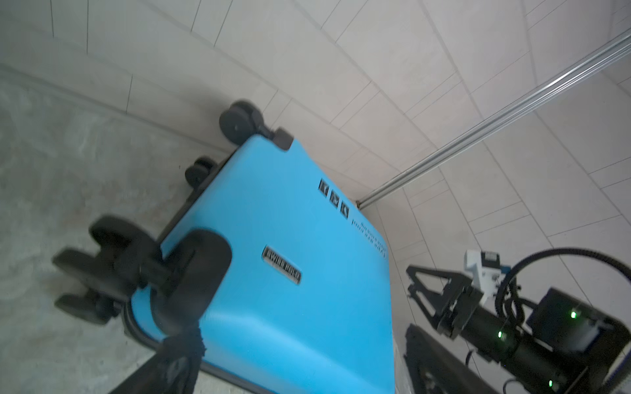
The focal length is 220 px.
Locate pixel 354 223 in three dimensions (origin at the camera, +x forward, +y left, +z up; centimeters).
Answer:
(39.7, -8.7, -2.8)

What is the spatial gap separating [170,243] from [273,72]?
38.6cm

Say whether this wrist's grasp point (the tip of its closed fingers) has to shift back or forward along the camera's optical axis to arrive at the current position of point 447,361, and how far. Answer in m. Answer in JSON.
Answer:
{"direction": "back", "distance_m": 0.023}

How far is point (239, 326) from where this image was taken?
0.194 meters

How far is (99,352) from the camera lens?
277 mm

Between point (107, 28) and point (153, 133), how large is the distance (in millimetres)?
160

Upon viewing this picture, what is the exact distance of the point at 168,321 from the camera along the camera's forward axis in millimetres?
170

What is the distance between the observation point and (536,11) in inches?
16.82

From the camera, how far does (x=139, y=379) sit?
0.063 metres

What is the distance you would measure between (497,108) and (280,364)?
80.0 centimetres

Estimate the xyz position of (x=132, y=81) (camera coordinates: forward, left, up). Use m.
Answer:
(0.419, 0.329, 0.224)

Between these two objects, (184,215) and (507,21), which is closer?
(184,215)

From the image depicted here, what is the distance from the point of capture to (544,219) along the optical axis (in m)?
0.584

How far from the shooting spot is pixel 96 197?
346 millimetres

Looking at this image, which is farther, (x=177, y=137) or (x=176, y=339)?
(x=177, y=137)

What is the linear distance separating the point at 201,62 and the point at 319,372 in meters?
0.509

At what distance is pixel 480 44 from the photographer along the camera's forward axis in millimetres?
465

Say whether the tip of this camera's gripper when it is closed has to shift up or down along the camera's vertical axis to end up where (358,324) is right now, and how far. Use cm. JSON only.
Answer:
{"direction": "down", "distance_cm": 9.7}

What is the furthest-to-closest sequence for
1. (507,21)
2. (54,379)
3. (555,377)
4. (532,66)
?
1. (532,66)
2. (507,21)
3. (555,377)
4. (54,379)

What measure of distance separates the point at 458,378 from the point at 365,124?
0.602 meters

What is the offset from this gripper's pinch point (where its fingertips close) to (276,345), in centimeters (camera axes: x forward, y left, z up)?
(11.7, 2.7, -7.3)

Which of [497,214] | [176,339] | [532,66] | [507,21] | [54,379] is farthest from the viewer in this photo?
[497,214]

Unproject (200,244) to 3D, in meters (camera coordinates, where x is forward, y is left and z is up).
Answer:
(0.196, 0.093, -0.031)

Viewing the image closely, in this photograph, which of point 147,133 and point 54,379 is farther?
point 147,133

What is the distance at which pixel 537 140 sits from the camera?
62.3cm

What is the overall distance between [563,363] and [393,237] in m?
0.596

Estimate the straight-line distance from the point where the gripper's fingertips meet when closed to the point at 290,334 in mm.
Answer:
144
